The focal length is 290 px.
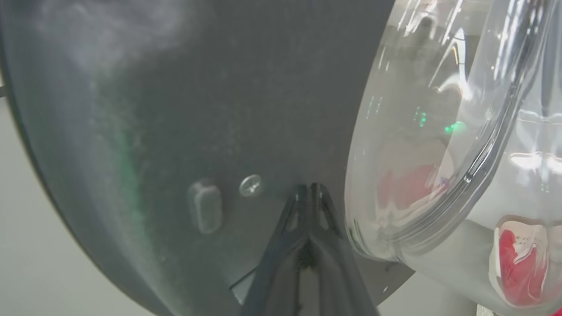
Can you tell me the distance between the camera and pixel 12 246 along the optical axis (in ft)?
2.070

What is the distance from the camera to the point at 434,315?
477 millimetres

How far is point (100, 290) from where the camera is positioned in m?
0.594

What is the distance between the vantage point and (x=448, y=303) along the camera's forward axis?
0.484 metres

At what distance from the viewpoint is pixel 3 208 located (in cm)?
68.0

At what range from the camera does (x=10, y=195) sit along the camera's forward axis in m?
0.679

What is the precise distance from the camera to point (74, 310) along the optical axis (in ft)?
1.871
